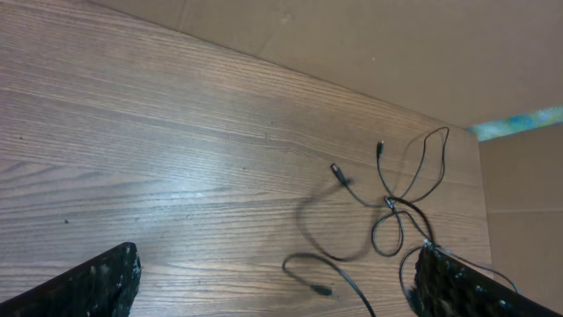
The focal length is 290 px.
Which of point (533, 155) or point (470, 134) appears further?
point (470, 134)

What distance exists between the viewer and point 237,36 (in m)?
0.501

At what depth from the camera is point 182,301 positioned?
0.416 meters

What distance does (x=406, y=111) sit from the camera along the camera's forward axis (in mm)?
739

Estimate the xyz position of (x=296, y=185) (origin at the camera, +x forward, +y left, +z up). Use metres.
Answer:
(0.543, -0.026, -0.050)

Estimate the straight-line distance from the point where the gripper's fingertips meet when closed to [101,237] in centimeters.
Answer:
38.6

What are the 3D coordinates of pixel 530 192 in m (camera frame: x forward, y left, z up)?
(0.741, -0.651, -0.087)

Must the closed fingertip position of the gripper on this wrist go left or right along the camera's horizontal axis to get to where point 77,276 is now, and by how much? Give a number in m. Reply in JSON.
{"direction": "left", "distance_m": 0.048}

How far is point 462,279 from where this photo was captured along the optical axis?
0.241 feet

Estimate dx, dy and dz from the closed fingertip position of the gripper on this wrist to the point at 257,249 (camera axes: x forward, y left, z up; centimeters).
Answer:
(38.8, 4.2, -11.9)

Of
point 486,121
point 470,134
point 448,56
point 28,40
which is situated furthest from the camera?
point 470,134

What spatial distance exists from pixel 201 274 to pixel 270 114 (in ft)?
0.990

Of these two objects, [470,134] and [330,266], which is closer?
[330,266]

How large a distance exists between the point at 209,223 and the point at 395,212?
1.382ft

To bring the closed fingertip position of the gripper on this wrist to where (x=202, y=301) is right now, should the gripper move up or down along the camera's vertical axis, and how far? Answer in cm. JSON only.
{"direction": "down", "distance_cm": 18.1}

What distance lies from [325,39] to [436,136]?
470 mm

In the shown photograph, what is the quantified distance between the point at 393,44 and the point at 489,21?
13.9 centimetres

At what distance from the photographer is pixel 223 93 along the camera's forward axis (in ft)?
1.669

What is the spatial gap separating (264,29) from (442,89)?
423 millimetres

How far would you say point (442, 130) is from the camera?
0.798m

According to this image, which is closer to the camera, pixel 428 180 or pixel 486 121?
pixel 428 180

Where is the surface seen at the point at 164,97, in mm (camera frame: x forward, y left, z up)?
(459, 191, 99)

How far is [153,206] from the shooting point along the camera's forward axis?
42.2 cm

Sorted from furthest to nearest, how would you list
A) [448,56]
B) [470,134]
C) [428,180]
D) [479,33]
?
[470,134], [428,180], [448,56], [479,33]

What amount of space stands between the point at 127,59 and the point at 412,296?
72.2 centimetres

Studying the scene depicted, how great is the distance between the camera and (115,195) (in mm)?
402

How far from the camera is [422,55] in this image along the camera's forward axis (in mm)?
526
